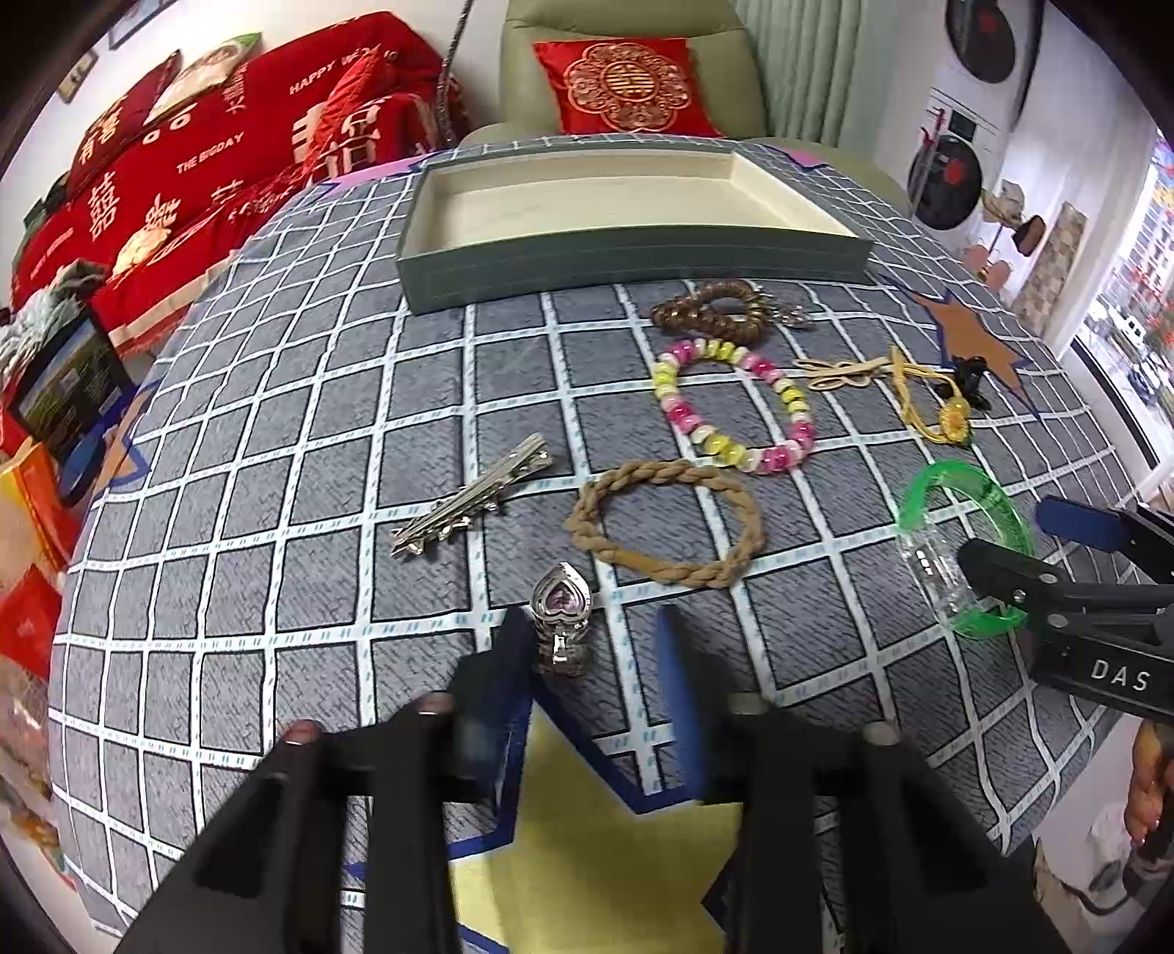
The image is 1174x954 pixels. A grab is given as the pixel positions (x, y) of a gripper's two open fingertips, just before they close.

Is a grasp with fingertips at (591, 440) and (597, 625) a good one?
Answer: No

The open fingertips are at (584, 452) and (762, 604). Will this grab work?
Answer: Yes

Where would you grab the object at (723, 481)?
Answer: [[649, 436], [695, 634]]

